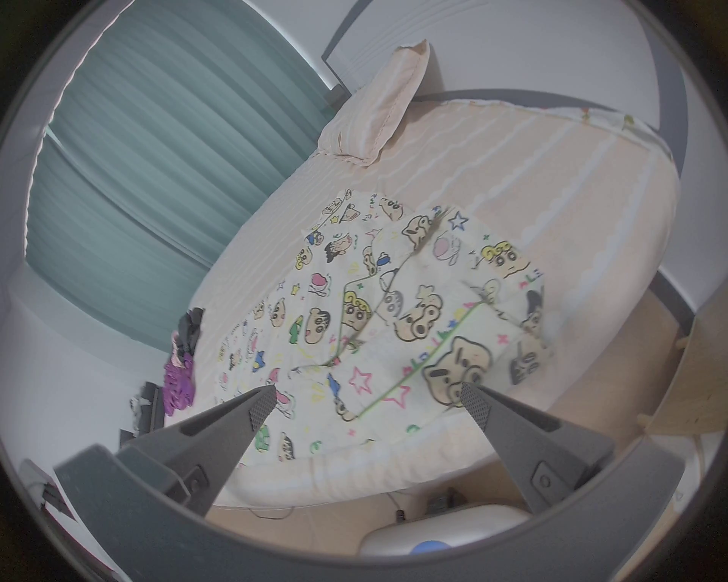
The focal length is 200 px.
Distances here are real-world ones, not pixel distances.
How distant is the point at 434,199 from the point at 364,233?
0.119 metres

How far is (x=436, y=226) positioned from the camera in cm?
24.0

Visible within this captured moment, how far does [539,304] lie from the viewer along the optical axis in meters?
0.133

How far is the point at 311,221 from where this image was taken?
1.546 ft

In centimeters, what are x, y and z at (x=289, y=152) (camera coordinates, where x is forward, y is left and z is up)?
(125.8, 56.6, 107.2)

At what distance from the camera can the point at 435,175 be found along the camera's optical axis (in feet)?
0.956

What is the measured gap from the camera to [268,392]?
3.27 inches

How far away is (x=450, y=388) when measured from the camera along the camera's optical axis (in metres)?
0.125

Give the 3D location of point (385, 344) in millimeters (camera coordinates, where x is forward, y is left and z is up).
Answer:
(172, -20, -47)

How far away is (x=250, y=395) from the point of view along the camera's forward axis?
0.241ft

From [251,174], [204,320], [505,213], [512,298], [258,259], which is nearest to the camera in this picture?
[512,298]

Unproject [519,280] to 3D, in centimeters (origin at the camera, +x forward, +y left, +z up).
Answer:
(15.3, -14.6, 1.0)

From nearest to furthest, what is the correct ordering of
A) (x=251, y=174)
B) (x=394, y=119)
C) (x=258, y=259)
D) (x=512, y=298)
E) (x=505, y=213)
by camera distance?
(x=512, y=298)
(x=505, y=213)
(x=394, y=119)
(x=258, y=259)
(x=251, y=174)

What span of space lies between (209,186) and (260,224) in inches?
34.16

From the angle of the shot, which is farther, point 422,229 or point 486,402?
point 422,229

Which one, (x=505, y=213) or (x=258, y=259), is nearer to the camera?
(x=505, y=213)

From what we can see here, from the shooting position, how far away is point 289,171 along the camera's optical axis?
1.342 m

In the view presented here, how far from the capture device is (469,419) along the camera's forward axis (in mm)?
129

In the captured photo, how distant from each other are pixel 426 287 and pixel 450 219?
0.097 meters

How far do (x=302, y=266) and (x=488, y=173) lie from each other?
35.1cm

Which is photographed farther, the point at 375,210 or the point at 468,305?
the point at 375,210

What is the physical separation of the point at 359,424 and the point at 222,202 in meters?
1.764

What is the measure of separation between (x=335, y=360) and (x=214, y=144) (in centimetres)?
171.2
